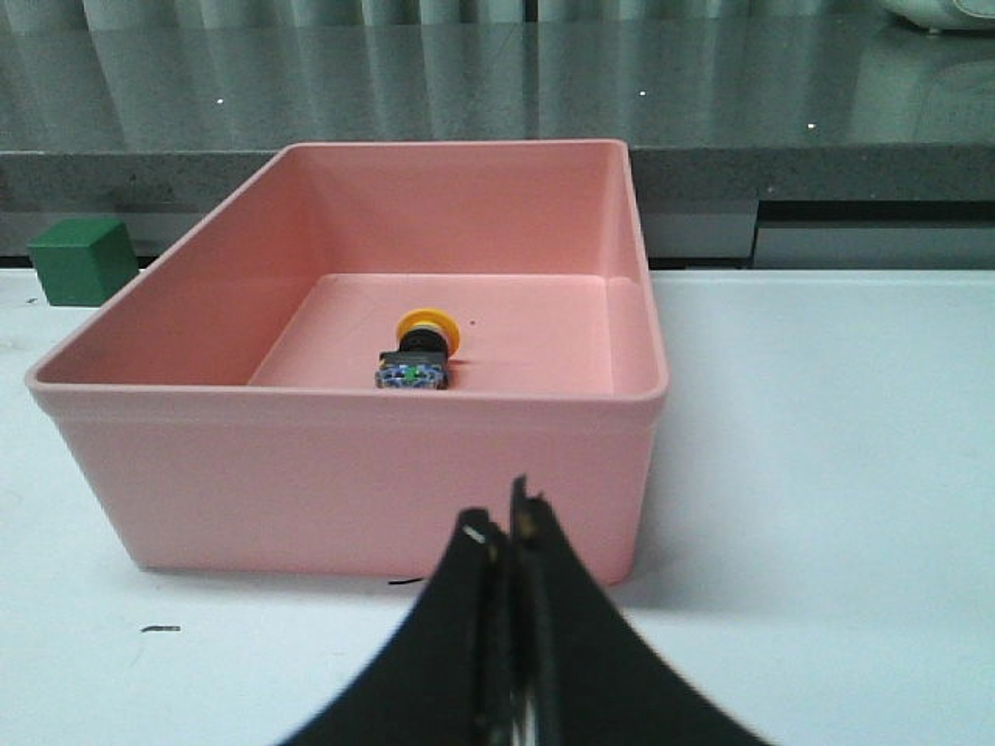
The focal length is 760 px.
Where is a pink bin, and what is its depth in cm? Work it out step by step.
Pixel: (358, 451)
Edge pixels: (41, 362), (666, 362)
Size in pixels = 666 - 41 = 625 px
Real size: about 24.3 cm
Distance from the camera = focal length * real size / size in pixels = 760 * 24.3 / 625 = 29.5 cm
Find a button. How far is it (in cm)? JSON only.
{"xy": [417, 352], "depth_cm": 43.5}
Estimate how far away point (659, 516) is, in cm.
36.5
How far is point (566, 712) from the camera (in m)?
0.065
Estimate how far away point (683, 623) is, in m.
0.313
